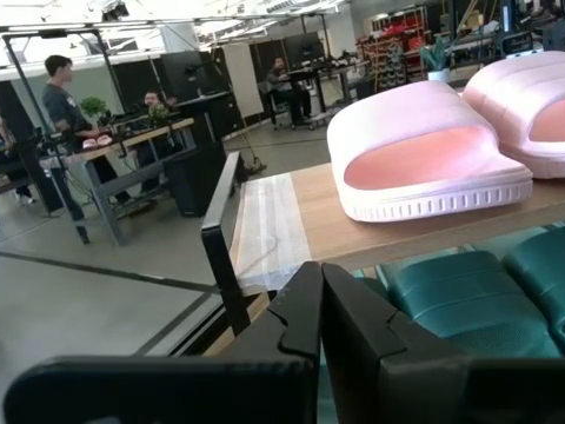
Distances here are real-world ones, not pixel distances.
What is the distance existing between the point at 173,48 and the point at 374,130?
4.611 metres

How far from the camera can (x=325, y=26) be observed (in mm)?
4661

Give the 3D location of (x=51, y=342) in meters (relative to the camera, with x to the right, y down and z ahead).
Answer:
(-1.493, 0.842, 2.470)

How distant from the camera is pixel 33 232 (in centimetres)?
435.8

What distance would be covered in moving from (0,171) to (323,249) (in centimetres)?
451.6

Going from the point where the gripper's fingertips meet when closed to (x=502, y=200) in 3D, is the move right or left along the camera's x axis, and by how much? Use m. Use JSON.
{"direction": "right", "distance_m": 0.112}

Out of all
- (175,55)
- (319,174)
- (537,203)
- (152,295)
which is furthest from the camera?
(175,55)

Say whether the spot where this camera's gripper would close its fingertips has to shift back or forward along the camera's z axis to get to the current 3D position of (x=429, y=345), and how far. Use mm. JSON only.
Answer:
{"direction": "back", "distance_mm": 49}

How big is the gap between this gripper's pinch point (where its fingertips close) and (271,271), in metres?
0.107

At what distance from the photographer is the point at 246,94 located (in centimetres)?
477.0

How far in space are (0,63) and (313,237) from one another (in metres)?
4.688

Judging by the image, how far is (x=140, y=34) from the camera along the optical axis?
4187 mm

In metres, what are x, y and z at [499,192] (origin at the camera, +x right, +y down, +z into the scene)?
(0.123, -0.011, 0.211)

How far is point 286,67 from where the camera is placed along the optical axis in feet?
15.753

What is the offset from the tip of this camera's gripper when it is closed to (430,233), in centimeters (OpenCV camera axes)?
(7.1, -0.8, 10.4)

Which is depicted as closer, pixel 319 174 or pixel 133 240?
pixel 319 174

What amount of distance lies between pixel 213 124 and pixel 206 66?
0.662 m

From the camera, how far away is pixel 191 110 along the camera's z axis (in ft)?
12.781

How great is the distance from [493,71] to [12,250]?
4.846m

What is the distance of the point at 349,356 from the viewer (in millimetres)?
73

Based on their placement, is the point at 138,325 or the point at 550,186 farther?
the point at 138,325

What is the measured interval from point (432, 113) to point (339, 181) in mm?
74

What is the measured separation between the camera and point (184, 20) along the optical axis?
4.353 meters

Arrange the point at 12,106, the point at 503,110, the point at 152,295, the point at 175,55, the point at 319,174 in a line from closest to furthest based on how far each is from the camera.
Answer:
the point at 503,110, the point at 319,174, the point at 152,295, the point at 12,106, the point at 175,55

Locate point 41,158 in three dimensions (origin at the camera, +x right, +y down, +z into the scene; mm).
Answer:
(-2093, -465, 3350)

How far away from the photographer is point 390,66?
4623 millimetres
